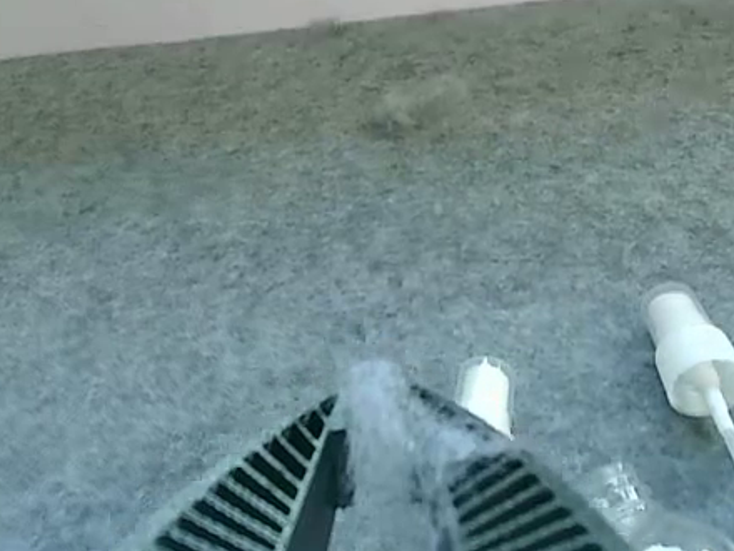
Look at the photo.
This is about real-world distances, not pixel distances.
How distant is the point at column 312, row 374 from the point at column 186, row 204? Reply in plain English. The direct distance between the point at column 186, row 204 and the point at column 312, row 374 works out to 11.6 cm.
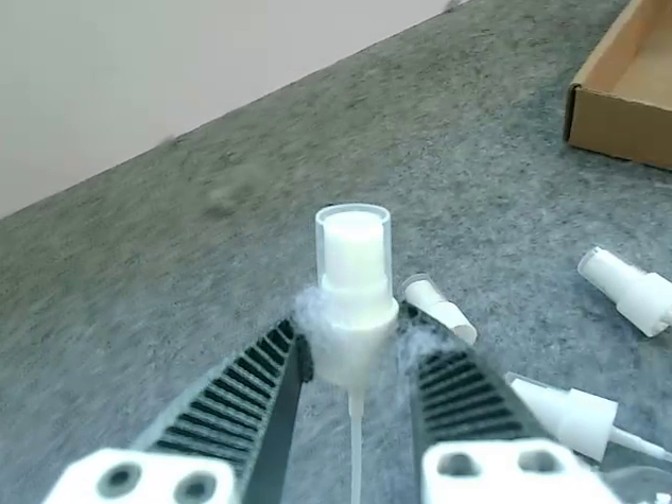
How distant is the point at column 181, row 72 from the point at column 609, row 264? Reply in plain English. The direct distance between the point at column 609, row 264 and the point at column 181, row 72 works out to 32.4 cm.
